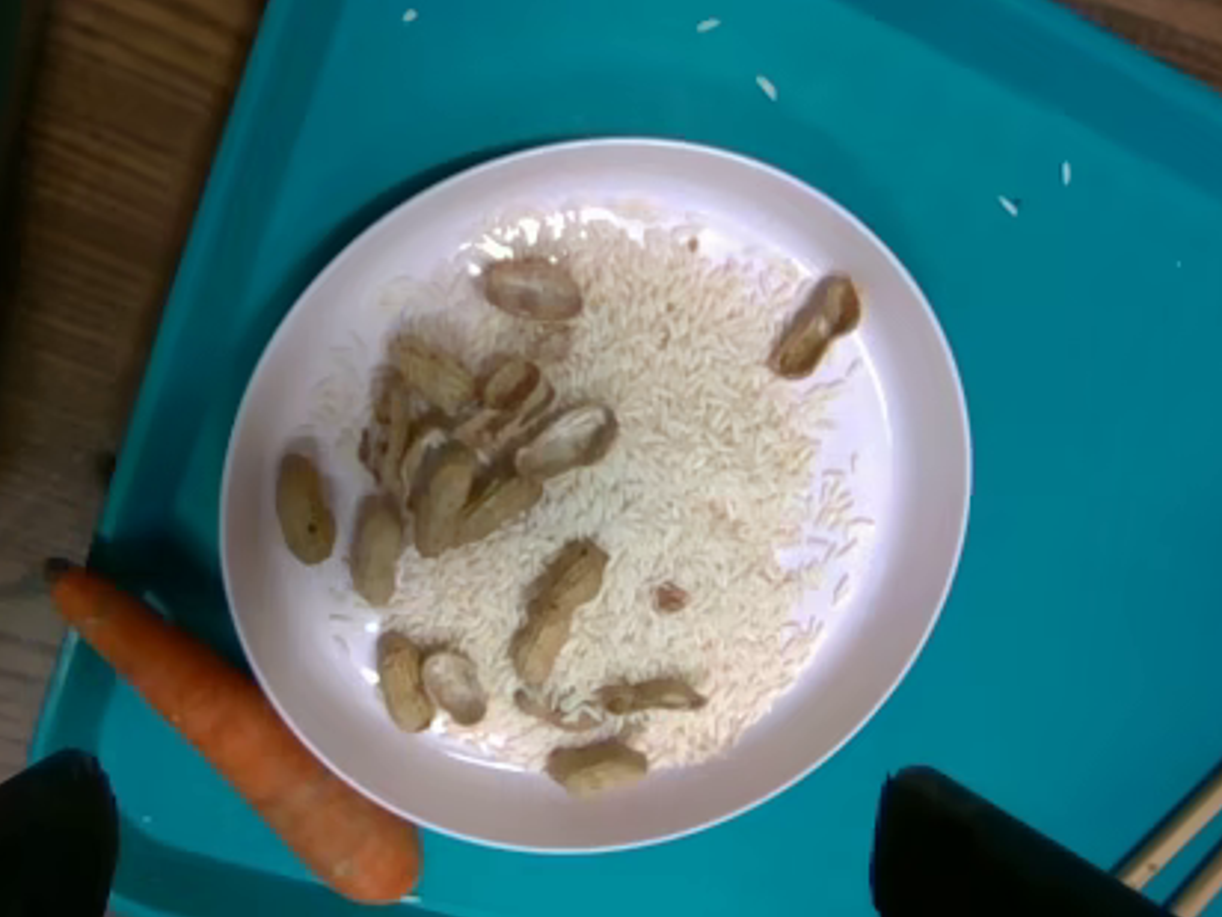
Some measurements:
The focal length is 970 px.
Any idea how wide the carrot is? I need it in m. Use a full sentence.
=> For the carrot, the width is 0.021 m.
I'm curious how wide the white bowl is. I need it in m. Use a full sentence.
=> From the image, the width of the white bowl is estimated at 0.184 m.
At what distance from the camera does the white bowl appear? I need it in m. Use a full sentence.
=> The white bowl lies at roughly 0.222 m from the camera.
